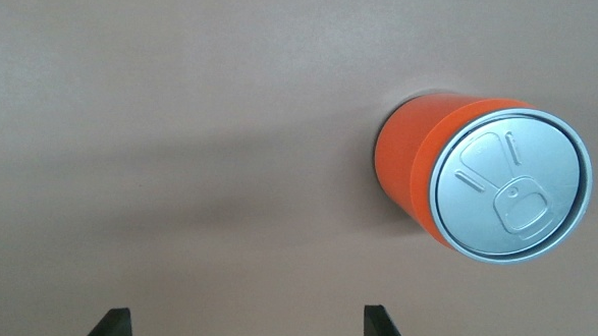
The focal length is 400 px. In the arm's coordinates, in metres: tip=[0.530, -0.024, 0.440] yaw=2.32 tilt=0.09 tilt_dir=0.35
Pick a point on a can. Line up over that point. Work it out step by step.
Can: pixel (476, 183)
Where the gripper would land: (275, 149)
Offset right in the picture ≈ 0.209 m
Offset up in the picture ≈ -0.006 m
Picture right, in the arm's axes = (cos(yaw), sin(yaw)) = (cos(2.32), sin(2.32)) = (-0.681, 0.732)
Picture up, in the arm's axes = (-sin(yaw), cos(yaw)) = (-0.732, -0.681)
Move = offset right × picture right + offset up × picture up = 0.209 × (-0.681, 0.732) + (-0.006) × (-0.732, -0.681) = (-0.138, 0.157) m
Target = tip + move = (0.530, -0.024) + (-0.138, 0.157) = (0.392, 0.133) m
Length of the move = √((-0.138)² + 0.157²) = 0.209 m
Lined up already (within 0.02 m)? 0.209 ≥ 0.02, so no
